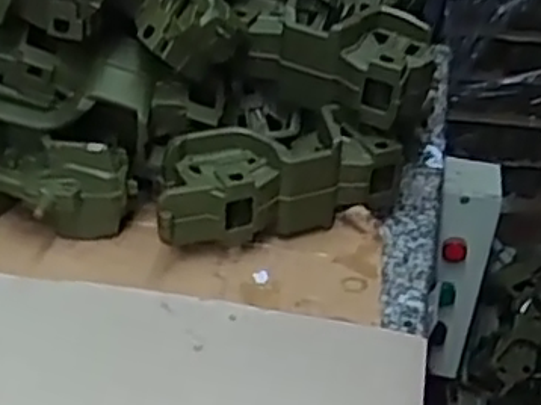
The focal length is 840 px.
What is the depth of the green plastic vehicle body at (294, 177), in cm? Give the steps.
Opposite edges: (156, 200), (403, 156)
Real span ≈ 17.7 cm
Span in the image = sqrt((403 - 156)^2 + (200 - 156)^2) = 251 px
Depth = focal length * real span / span in the image = 840 * 17.7 / 251 = 59.2 cm
